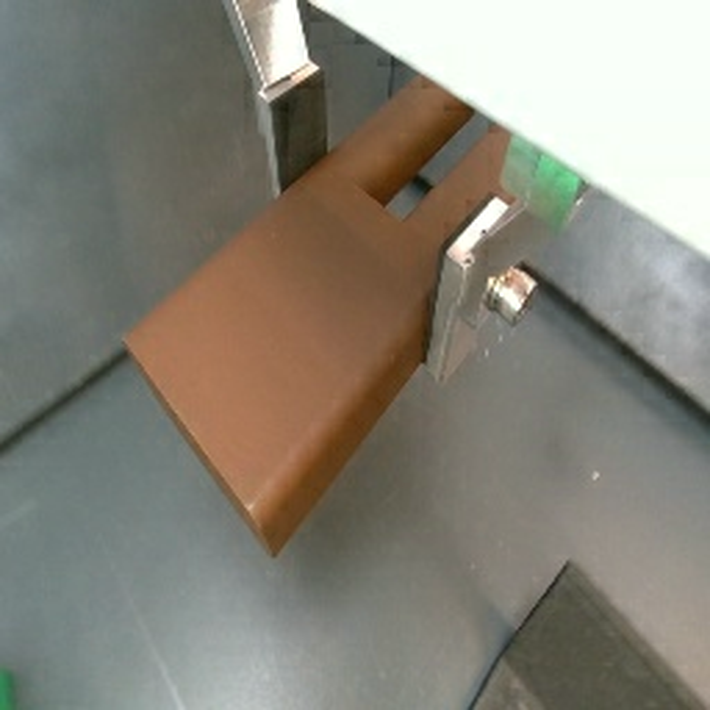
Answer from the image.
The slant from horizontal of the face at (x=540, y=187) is 82 deg.
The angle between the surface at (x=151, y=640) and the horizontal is 0 deg.
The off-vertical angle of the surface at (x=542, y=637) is 39 deg.
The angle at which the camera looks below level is 54 deg.
